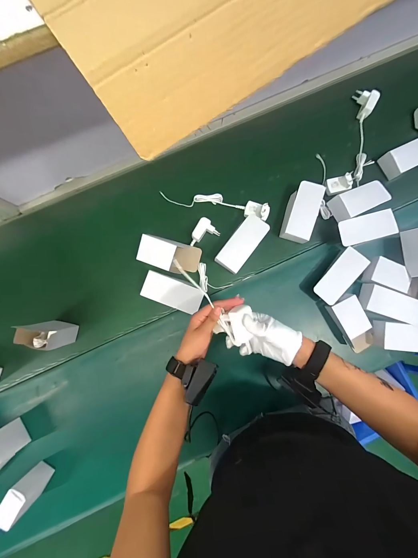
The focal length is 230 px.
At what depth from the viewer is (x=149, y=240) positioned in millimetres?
559

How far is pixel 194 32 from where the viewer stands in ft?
0.550

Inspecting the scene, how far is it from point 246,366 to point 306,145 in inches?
24.05

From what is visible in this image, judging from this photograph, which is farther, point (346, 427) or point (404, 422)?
point (346, 427)

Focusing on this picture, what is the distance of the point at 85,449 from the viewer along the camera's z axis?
1.984ft

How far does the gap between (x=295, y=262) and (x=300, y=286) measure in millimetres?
64

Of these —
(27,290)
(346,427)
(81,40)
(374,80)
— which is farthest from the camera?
(27,290)

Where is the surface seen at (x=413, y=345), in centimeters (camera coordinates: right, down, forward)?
(48.3, 15.7, 54.9)

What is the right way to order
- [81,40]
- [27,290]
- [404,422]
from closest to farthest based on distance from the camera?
[81,40]
[404,422]
[27,290]

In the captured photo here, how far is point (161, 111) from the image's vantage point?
167mm

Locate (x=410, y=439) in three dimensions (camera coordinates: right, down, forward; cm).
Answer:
(27.4, 21.7, 31.6)

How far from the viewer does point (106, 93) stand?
0.538 feet

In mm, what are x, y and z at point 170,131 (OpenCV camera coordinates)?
(-28, -108, 170)

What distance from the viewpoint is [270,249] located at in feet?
2.010

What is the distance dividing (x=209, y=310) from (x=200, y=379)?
116 millimetres

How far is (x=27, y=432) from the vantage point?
0.570m

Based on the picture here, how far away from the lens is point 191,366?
0.382 m

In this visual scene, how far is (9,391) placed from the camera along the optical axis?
0.590 meters

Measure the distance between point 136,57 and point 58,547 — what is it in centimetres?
239.6

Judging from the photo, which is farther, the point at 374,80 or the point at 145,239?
the point at 374,80

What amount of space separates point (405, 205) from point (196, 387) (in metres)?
0.703

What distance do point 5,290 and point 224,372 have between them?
32.94 inches

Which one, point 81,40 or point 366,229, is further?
point 366,229
